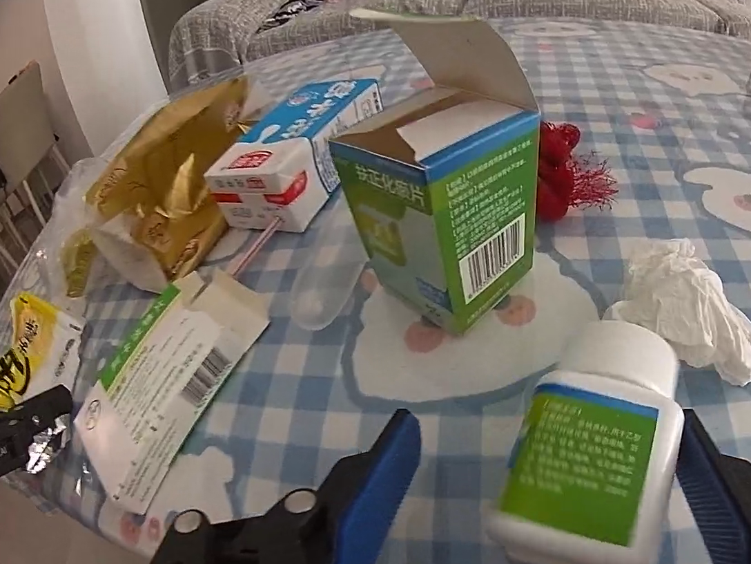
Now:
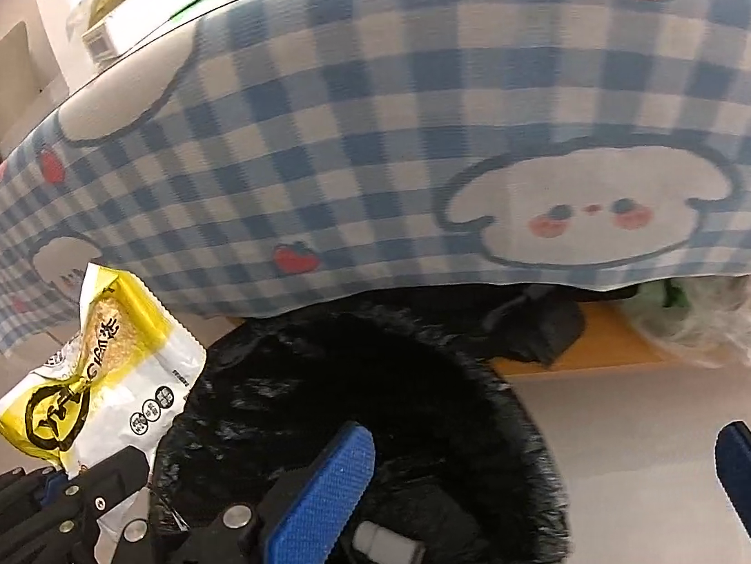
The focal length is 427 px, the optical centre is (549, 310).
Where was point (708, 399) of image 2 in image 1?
out of view
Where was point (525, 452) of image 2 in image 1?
out of view
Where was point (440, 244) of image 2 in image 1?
out of view
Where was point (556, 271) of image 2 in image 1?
out of view
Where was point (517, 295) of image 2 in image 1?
hidden
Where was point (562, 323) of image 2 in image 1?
out of view
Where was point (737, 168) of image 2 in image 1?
out of view
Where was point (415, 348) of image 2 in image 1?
out of view
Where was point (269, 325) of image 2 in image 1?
out of view
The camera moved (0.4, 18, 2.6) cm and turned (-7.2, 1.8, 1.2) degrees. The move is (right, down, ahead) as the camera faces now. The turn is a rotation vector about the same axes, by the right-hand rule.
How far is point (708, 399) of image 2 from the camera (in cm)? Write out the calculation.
Match in image 1: out of view, so can't triangulate
Depth ≈ 52.0 cm
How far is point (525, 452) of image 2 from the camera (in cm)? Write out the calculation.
Match in image 1: out of view, so can't triangulate
Depth ≈ 21.7 cm
